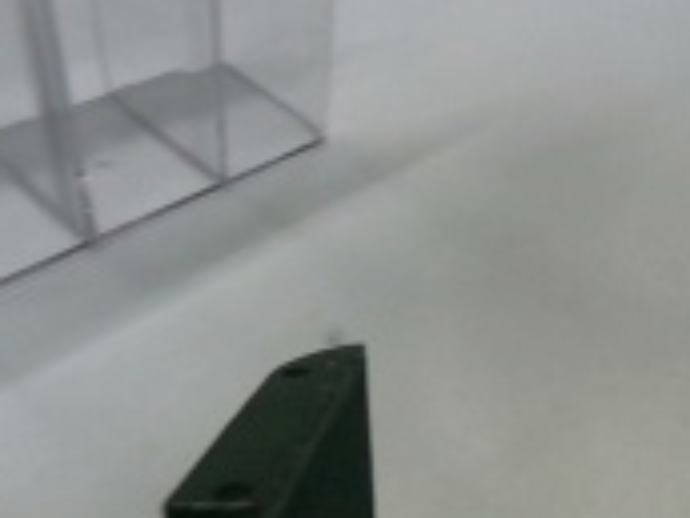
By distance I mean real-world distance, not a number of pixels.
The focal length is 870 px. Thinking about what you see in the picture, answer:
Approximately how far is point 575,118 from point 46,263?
0.603 ft

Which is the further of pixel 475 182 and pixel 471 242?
pixel 475 182

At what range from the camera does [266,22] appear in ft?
0.809

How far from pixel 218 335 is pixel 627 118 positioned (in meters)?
0.181

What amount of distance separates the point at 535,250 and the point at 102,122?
121 millimetres

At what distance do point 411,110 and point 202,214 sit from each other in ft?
0.294

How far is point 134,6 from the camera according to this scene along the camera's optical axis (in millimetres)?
218

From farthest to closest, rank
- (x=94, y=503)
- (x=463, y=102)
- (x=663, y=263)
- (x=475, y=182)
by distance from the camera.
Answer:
(x=463, y=102)
(x=475, y=182)
(x=663, y=263)
(x=94, y=503)

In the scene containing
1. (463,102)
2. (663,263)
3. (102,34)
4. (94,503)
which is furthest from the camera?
(463,102)

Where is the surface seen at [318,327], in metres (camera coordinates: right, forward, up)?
(-0.006, 0.232, -0.018)

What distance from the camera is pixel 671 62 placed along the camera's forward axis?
35.6 cm

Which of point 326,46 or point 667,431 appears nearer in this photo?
point 667,431

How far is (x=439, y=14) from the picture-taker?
368 mm

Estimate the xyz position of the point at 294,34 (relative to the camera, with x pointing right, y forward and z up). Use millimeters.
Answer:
(-12, 257, 62)

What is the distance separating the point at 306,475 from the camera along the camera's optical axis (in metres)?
0.076

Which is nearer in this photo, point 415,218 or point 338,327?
point 338,327

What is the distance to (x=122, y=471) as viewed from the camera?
0.197m

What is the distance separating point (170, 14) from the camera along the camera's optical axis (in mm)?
225

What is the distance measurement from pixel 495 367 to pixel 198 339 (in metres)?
0.075

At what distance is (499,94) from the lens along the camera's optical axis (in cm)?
32.6

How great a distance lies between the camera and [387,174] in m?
0.283

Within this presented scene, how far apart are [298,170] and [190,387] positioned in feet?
0.297

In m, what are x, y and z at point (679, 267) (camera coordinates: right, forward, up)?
(0.104, 0.259, -0.002)
